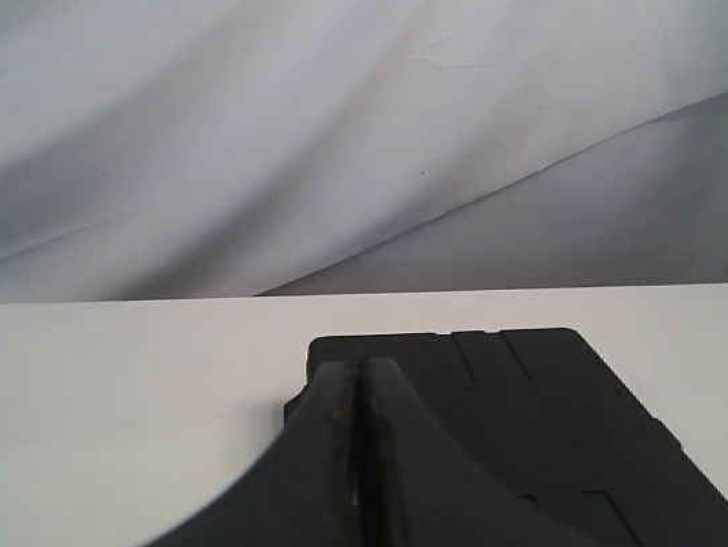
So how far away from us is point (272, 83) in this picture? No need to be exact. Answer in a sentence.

Point (272, 83) sits 86 cm from the camera.

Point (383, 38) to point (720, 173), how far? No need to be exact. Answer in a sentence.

The Euclidean distance from point (383, 38) to point (720, 173) measures 56 cm.

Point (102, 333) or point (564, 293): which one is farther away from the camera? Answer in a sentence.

Of the two, point (102, 333) and point (564, 293), the farther is point (564, 293).

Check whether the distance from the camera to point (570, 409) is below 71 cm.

Yes

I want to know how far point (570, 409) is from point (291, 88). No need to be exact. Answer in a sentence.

The Euclidean distance from point (570, 409) to point (291, 88) measures 59 cm.

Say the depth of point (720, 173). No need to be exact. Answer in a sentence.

The estimated depth of point (720, 173) from the camera is 102 cm.

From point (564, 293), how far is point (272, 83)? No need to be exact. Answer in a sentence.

Taking depth into account, point (564, 293) and point (272, 83) are 45 cm apart.

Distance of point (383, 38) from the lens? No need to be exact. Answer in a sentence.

In camera coordinates, point (383, 38) has a depth of 87 cm.

